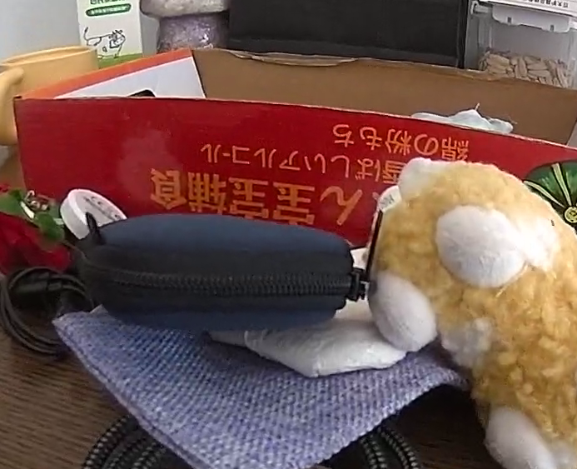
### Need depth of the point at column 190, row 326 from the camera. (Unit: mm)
approximately 151mm

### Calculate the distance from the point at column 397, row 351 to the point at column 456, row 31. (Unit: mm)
approximately 524mm

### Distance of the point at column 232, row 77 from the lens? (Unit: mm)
approximately 514mm

